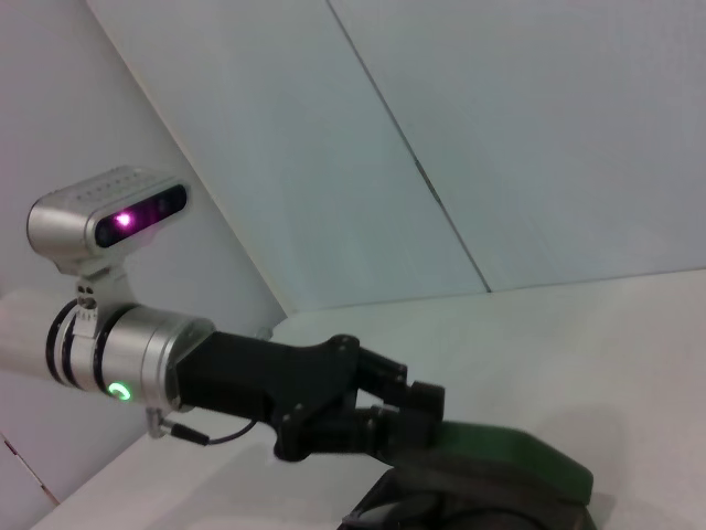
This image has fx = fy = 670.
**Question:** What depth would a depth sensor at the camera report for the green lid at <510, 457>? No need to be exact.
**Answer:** approx. 33 centimeters

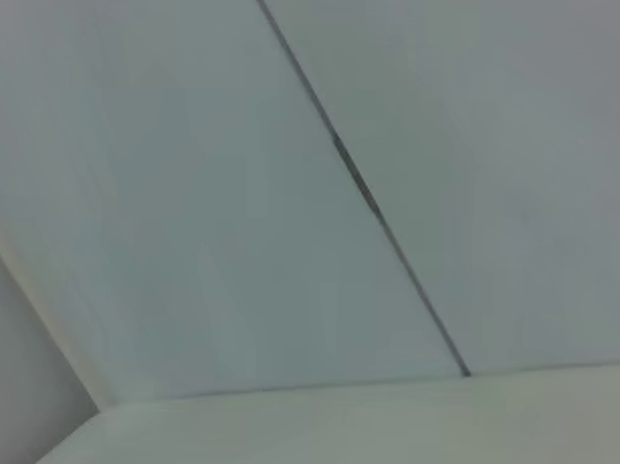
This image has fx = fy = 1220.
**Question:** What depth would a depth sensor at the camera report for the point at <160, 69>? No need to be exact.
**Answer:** approx. 68 centimeters

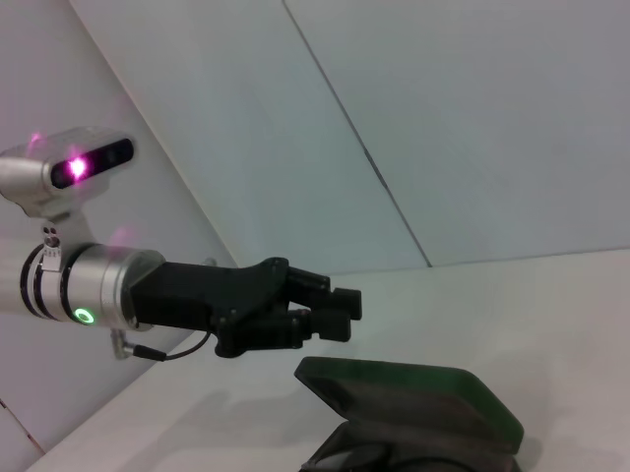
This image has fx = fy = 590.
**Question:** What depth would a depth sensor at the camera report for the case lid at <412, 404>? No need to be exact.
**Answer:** approx. 36 centimeters

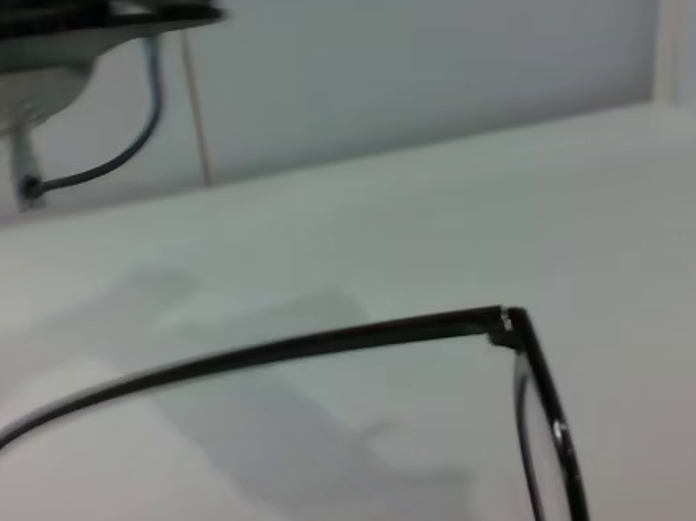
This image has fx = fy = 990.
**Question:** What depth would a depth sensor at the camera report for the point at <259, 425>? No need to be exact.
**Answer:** approx. 50 centimeters

